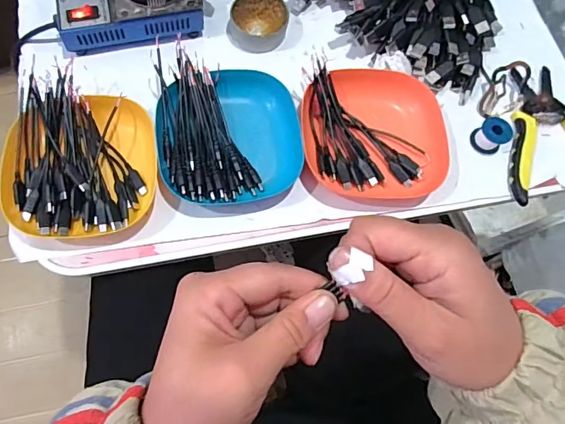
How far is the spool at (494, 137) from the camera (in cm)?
44.8
